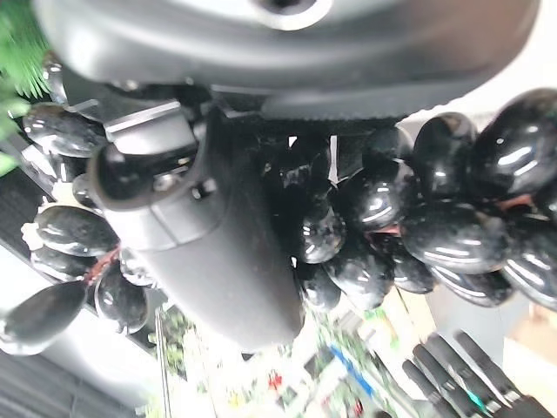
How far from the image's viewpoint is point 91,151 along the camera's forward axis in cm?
9.3

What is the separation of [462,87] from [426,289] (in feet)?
0.248

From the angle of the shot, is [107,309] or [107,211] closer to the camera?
[107,211]

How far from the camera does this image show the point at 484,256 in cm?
7.2

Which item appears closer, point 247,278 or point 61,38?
point 61,38

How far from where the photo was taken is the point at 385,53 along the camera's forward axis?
4.4cm

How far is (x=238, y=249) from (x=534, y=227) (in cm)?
8.4

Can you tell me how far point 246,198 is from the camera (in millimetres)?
67

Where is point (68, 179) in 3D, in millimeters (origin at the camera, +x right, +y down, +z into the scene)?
(-81, -15, 102)

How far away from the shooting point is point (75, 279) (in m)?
0.104

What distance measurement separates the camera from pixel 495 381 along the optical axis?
0.849 ft

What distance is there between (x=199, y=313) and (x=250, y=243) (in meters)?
0.028

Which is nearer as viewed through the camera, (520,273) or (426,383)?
(520,273)

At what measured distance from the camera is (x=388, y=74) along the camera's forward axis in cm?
4.8

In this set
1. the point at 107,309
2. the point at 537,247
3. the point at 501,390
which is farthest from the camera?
the point at 501,390

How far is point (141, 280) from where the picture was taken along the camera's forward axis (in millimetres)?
106

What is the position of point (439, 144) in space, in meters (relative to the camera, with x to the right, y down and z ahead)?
(0.052, -0.023, 0.083)

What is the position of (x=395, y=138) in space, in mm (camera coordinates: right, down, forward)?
(40, -26, 87)

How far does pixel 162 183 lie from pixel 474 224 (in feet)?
0.272

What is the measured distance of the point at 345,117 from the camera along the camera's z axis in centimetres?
6.2

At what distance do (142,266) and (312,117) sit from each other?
0.082m

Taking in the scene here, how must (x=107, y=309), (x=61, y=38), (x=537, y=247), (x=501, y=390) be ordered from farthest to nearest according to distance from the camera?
(x=501, y=390) → (x=107, y=309) → (x=537, y=247) → (x=61, y=38)

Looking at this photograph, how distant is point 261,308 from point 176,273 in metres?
0.030
